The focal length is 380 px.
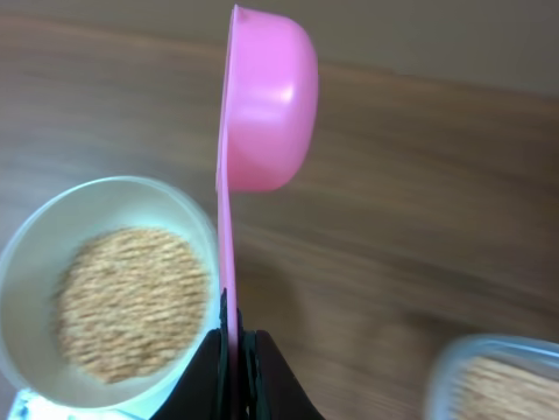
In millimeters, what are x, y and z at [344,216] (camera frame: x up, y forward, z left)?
(-6, 389, -64)

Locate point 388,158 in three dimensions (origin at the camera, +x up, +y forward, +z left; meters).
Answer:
(0.055, 0.418, -0.115)

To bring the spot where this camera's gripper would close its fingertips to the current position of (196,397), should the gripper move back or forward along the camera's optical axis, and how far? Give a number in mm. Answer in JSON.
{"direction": "back", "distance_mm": 34}

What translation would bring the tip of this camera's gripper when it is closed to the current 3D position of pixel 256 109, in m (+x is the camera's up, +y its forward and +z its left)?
(0.064, 0.016, -0.004)

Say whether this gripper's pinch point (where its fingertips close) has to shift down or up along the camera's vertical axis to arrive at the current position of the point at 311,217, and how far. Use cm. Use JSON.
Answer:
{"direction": "up", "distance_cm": 2.7}

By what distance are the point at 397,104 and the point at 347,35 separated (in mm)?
97

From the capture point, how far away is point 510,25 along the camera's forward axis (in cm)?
38.7

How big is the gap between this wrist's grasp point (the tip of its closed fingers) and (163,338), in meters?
0.220

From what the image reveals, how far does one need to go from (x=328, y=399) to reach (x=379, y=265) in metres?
0.128

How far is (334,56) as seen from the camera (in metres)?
0.468

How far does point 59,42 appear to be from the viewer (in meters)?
0.499

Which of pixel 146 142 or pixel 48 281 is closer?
pixel 48 281

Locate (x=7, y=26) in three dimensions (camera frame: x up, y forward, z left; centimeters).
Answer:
(27.3, 51.5, 40.2)

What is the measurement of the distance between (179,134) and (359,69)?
23.0cm

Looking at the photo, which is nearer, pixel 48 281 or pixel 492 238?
pixel 48 281

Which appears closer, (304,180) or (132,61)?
(304,180)

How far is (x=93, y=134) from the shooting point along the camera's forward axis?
0.433 meters

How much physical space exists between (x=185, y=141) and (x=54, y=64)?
237 mm

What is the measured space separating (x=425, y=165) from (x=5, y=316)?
1.334 ft

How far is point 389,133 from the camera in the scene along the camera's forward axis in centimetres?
43.1

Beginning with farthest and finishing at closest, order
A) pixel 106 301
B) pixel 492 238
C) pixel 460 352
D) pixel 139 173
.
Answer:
pixel 139 173 > pixel 492 238 > pixel 106 301 > pixel 460 352

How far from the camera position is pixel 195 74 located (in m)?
0.470

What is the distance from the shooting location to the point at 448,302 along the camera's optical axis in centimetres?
35.5

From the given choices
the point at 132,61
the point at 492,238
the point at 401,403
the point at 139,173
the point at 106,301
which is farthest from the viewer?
the point at 132,61

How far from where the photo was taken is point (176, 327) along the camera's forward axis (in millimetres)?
292

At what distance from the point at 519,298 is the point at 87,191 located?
1.265ft

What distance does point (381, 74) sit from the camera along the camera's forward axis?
18.32 inches
